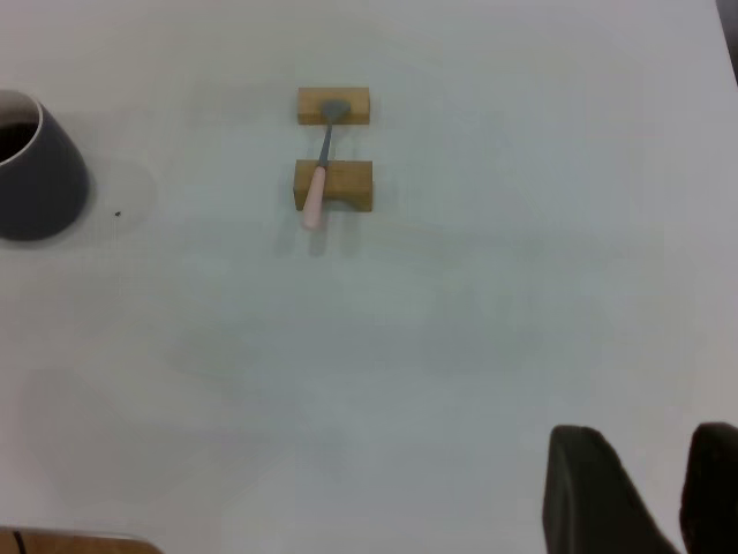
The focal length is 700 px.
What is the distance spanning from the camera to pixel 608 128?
0.602 metres

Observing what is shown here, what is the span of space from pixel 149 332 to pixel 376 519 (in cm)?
20.9

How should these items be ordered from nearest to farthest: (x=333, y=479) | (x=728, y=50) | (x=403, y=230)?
(x=333, y=479) → (x=403, y=230) → (x=728, y=50)

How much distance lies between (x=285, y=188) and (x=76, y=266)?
170mm

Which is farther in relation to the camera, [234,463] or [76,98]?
[76,98]

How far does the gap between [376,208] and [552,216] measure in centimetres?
14.0

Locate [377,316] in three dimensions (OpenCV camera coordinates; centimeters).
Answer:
(1.0, 2.5, 51.7)

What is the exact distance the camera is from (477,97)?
2.030ft

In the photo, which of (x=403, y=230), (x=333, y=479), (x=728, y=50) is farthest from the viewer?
(x=728, y=50)

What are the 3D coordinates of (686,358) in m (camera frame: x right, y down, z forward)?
(0.229, 0.053, 0.502)

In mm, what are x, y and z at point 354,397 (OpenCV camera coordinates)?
(-6, 80, 487)

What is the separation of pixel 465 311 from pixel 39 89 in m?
0.419

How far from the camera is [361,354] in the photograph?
50.2cm

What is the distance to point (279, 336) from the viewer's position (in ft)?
1.669

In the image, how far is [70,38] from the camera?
650mm

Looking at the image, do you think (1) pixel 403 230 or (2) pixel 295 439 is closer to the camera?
(2) pixel 295 439

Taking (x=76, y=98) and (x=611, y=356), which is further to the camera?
(x=76, y=98)

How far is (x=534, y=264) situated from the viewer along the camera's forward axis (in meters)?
0.538

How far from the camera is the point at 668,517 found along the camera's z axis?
45.0 centimetres

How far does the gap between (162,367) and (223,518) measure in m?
0.115

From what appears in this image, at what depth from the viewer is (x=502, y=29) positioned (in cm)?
66.0

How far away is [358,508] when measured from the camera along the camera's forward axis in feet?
1.481
